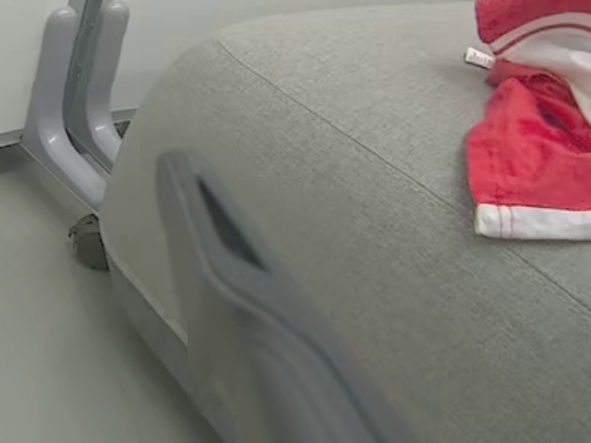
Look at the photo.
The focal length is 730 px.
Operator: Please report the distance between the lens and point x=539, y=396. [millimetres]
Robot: Somewhere near 443 mm.
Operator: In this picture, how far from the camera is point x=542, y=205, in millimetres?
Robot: I'd estimate 464 mm.
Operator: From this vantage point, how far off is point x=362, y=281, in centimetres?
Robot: Roughly 49.4 cm.
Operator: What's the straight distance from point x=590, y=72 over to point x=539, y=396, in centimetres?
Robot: About 20.6 cm.
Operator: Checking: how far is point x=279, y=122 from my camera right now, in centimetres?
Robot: Close to 53.4 cm.
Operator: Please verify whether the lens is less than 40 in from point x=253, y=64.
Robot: Yes.
